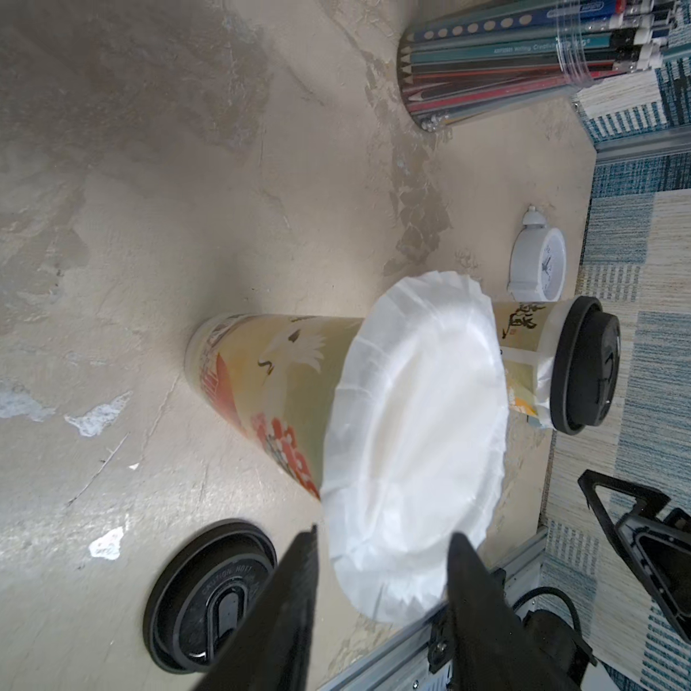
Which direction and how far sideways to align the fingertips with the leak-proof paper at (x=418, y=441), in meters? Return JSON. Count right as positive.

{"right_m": 0.011}

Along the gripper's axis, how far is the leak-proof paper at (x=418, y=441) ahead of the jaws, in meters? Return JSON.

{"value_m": 0.041}

